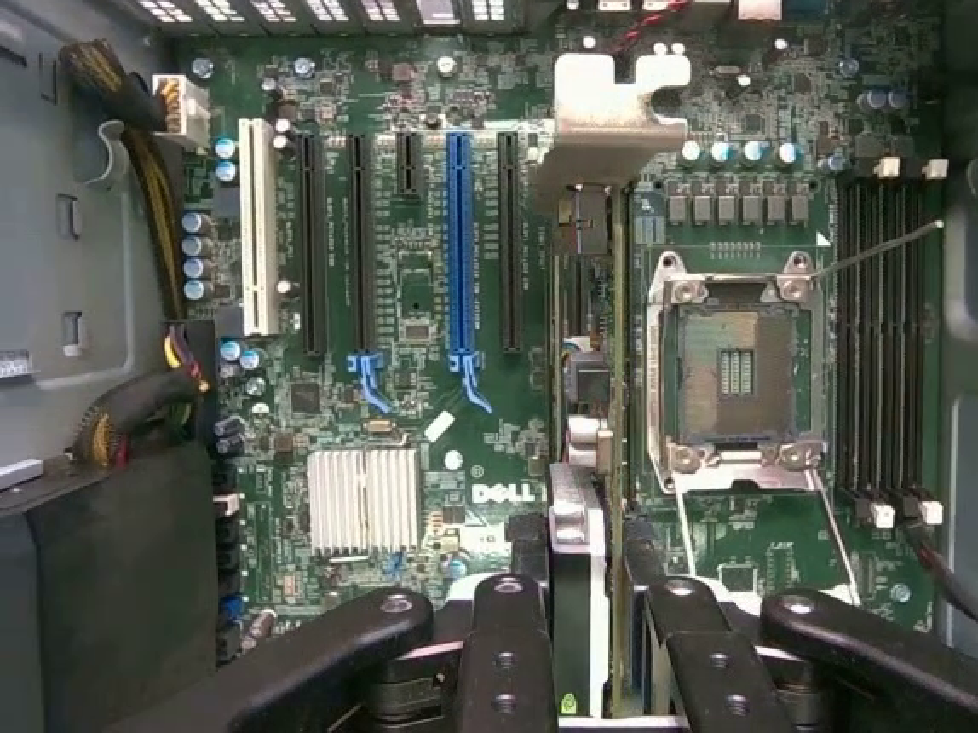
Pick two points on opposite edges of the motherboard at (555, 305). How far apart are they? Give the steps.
Physical span ≈ 31.8 cm
Opposite edges: (190, 306), (936, 304)
Span in pixels = √((936 − 190)² + (306 − 304)²) = 746 px
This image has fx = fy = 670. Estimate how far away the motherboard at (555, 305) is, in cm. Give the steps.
Distance = focal length × physical span ÷ span in pixels = 670 × 31.8 ÷ 746 = 28.6 cm
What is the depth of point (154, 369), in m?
0.265
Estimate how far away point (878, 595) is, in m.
0.293
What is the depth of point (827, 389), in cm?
28.9
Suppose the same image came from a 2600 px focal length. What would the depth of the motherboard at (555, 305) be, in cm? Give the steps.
Distance = focal length × physical span ÷ span in pixels = 2600 × 31.8 ÷ 746 = 110.8 cm
